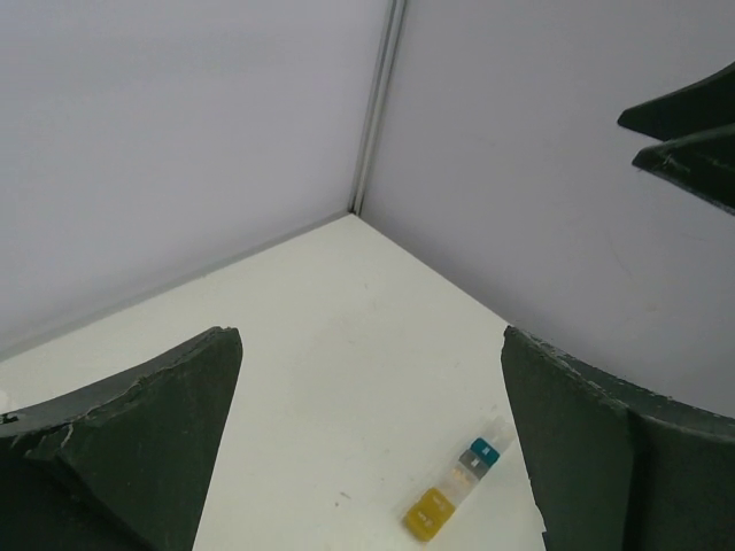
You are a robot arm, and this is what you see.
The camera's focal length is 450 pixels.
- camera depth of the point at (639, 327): 0.779 metres
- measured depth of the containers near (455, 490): 0.614 metres
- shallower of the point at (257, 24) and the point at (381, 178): The point at (257, 24)
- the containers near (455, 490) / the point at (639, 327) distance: 0.441 metres
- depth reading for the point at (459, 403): 0.735 metres
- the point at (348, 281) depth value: 0.905 metres
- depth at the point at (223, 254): 0.881 metres
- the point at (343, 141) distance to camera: 0.965 metres
